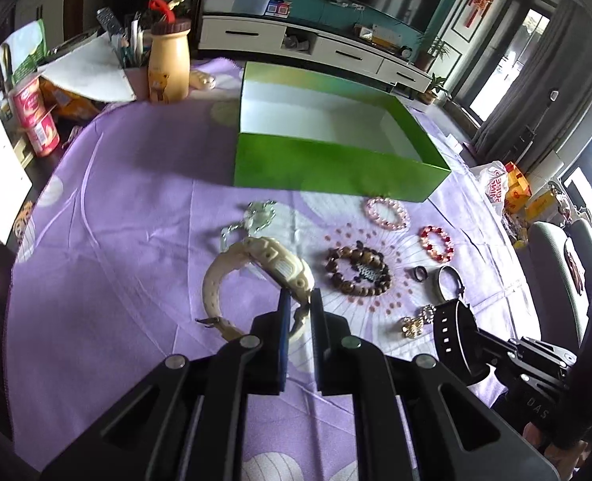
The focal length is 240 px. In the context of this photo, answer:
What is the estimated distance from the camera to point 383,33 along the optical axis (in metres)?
1.452

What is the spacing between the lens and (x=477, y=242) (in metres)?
0.330

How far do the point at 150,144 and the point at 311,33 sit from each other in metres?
1.802

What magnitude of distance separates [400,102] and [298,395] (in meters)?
0.452

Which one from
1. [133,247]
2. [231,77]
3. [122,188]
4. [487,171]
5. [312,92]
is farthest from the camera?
[487,171]

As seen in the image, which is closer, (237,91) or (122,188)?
(122,188)

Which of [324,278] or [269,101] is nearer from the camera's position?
[324,278]

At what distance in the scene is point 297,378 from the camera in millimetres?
173

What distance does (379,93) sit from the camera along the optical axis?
35.9 centimetres

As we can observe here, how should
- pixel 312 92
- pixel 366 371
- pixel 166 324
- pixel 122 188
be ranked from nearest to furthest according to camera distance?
pixel 366 371
pixel 166 324
pixel 122 188
pixel 312 92

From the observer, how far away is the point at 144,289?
17.3 cm

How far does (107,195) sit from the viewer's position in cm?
20.2

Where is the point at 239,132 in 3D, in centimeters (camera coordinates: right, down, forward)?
(-4.9, -9.3, 19.2)

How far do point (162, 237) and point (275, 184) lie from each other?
0.429 feet

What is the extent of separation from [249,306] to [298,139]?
15.2 centimetres

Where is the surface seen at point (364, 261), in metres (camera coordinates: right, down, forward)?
(0.071, 0.022, 0.245)

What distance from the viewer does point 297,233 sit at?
0.244 meters

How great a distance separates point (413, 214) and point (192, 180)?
29.0 cm

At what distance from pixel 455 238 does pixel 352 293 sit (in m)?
0.218

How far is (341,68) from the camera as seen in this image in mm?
1565

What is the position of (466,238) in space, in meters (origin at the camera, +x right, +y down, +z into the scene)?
(0.277, -0.002, 0.325)

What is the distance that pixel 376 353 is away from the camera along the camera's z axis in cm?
7.2

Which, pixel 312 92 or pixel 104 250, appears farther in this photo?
pixel 312 92
